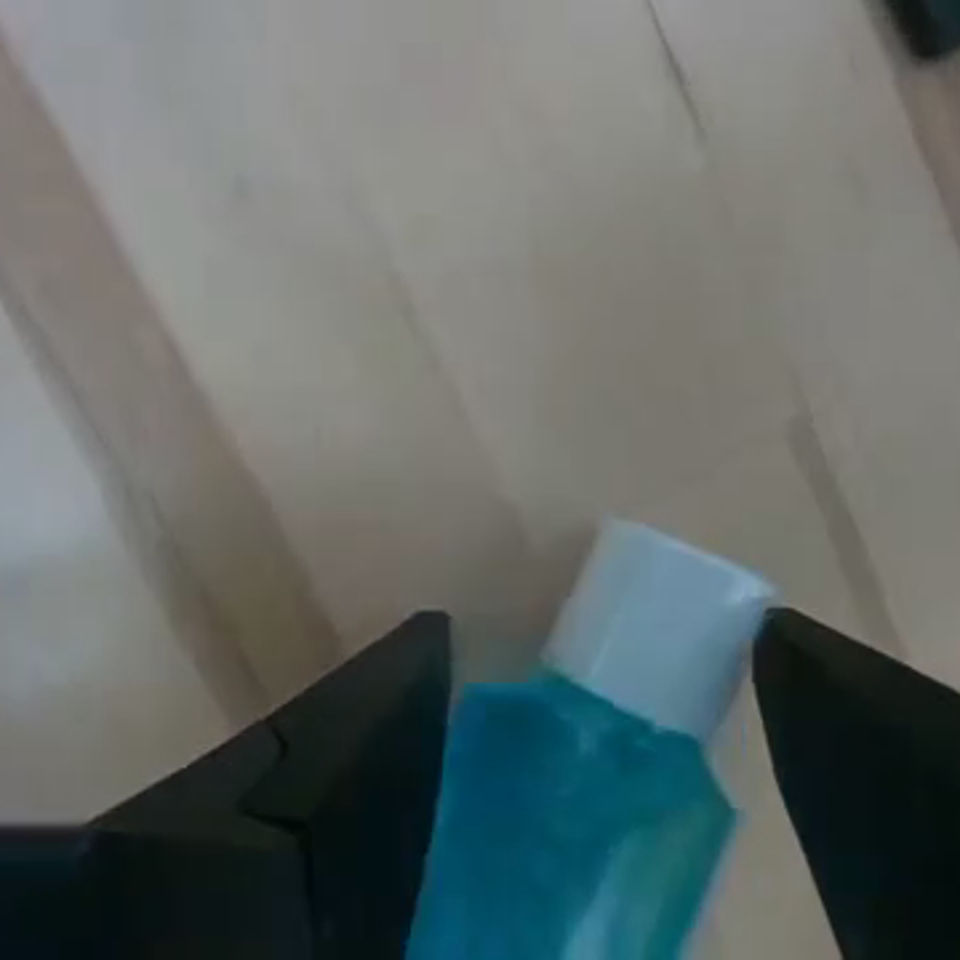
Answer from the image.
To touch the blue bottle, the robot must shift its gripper zero centimetres to the left, one centimetre down and two centimetres back.
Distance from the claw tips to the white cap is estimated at one centimetre.
